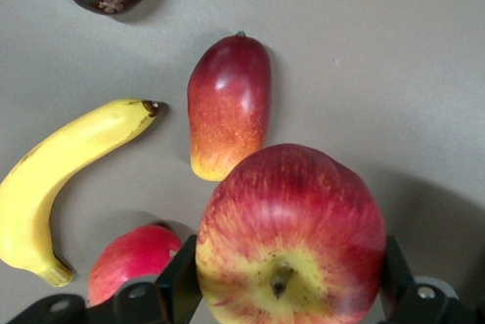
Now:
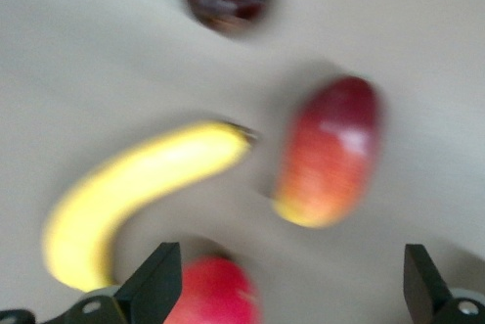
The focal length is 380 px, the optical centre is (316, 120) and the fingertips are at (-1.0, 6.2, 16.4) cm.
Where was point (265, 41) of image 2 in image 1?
[160, 20]
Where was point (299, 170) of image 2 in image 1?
[197, 128]
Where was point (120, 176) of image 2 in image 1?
[40, 157]
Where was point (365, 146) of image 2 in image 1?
[251, 94]
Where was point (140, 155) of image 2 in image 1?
[57, 135]
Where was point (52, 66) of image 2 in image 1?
out of view
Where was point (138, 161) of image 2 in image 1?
[54, 141]
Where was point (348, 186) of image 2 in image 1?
[244, 135]
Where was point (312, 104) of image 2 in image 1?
[200, 66]
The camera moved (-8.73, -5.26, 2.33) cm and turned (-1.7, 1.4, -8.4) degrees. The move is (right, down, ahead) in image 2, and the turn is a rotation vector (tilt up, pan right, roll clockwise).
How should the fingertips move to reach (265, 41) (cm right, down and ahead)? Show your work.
Same point in image 1: (160, 20)
Lens distortion: small
Corrected for the turn = (160, 20) rotated by (1.7, -1.4, 8.4) degrees = (165, -16)
Disparity in x = 165 - 265 = -100 px
Pixels from centre = 165 - 316 = -151 px
Depth = (focal length * move right - pixels from centre * move ahead) / disparity = (380 * (-8.73) - (-151) * 2.33) / (-100) = (-3317.4 - (-351.83)) / (-100) = -2965.57 / (-100) = 29.7 cm
Right of the camera = (x - centre x) * depth / focal length = (265 - 316) * 29.7 / 380 = -4.0 cm
Down from the camera = (y - centre y) * depth / focal length = (41 - 120) * 29.7 / 380 = -6.2 cm
From the fingertips = (right, down, depth) - fingertips = (-4.0, -6.2, 29.7) - (-1.0, 6.2, 16.4) = (-3.0, -12.4, 13.3) cm
If I closed now, would that point be between the fingertips? no
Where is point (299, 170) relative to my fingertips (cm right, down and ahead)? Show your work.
Same point in image 1: (197, 128)
Lens distortion: small
Corrected for the turn = (197, 128) rotated by (1.7, -1.4, 8.4) degrees = (188, 98)
Disparity in x = 188 - 299 = -111 px
Pixels from centre = 188 - 316 = -128 px
Depth = (focal length * move right - pixels from centre * move ahead) / disparity = (380 * (-8.73) - (-128) * 2.33) / (-111) = (-3317.4 - (-298.24)) / (-111) = -3019.16 / (-111) = 27.2 cm
Right of the camera = (x - centre x) * depth / focal length = (299 - 316) * 27.2 / 380 = -1.2 cm
Down from the camera = (y - centre y) * depth / focal length = (170 - 120) * 27.2 / 380 = 3.6 cm
From the fingertips = (right, down, depth) - fingertips = (-1.2, 3.6, 27.2) - (-1.0, 6.2, 16.4) = (-0.2, -2.6, 10.8) cm
If I closed now, would that point be between the fingertips? no
